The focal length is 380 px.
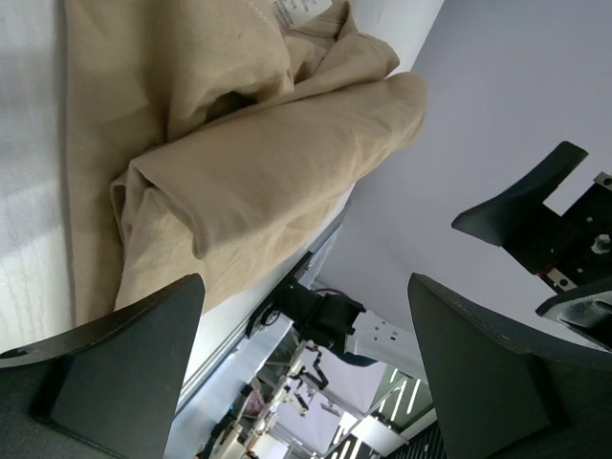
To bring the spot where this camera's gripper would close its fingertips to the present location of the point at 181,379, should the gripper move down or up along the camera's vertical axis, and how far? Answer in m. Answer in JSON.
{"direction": "down", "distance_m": 0.030}

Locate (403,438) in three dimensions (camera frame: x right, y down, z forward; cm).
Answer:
(98.7, 209.9, 385.1)

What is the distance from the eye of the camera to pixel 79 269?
6.47 inches

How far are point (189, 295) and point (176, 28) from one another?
8.6 centimetres

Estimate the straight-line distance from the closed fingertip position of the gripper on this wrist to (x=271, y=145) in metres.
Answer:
0.06

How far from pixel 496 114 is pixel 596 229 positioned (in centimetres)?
41.7

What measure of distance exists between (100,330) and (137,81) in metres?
0.09

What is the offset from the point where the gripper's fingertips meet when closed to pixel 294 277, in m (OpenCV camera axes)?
(-0.023, 0.059, 0.530)

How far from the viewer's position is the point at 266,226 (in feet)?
0.47

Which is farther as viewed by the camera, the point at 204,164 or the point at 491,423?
the point at 204,164

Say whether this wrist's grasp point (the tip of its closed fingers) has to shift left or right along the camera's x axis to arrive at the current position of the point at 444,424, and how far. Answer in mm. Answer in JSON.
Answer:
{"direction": "right", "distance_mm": 42}

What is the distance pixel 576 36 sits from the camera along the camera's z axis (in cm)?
55.1

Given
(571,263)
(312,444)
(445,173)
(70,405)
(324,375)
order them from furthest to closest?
1. (312,444)
2. (324,375)
3. (445,173)
4. (571,263)
5. (70,405)

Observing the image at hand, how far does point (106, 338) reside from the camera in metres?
0.08

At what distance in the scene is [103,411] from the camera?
3.04 inches

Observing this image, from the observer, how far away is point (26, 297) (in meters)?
0.15

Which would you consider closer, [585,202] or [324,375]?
[585,202]

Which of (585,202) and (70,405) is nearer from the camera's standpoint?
(70,405)

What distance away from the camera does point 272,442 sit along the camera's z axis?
3835 millimetres

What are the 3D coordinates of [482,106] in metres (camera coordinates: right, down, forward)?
(0.306, -0.225, 0.651)

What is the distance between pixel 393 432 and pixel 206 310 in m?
4.11

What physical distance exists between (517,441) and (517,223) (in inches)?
11.46

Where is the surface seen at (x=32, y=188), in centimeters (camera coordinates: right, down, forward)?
(-9.4, -1.6, 12.7)

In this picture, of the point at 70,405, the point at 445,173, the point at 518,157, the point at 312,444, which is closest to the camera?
the point at 70,405

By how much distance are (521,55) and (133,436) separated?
0.71m

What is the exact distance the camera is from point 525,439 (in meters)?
0.07

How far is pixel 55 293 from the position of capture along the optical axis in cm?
16.6
